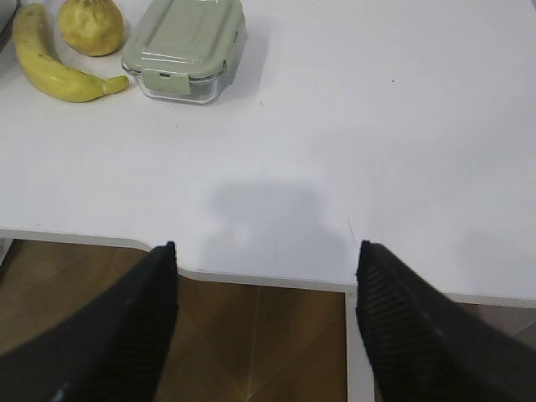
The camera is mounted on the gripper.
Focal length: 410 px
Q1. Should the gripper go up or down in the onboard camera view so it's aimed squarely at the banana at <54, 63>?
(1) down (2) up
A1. 2

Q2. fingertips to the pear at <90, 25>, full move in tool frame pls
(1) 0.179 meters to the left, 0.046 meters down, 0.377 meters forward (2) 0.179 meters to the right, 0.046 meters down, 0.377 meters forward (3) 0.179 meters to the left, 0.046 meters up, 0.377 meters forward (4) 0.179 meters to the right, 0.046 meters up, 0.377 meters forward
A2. 3

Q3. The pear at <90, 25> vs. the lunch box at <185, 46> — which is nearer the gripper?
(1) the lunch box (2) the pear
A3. 1

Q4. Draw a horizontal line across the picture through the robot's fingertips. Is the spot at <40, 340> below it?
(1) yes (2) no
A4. 1

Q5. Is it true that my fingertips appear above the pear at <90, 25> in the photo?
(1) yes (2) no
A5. 2

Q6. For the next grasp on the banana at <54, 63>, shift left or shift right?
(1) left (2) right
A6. 1

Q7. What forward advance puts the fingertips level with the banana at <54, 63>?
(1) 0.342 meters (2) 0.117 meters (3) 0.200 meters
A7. 1

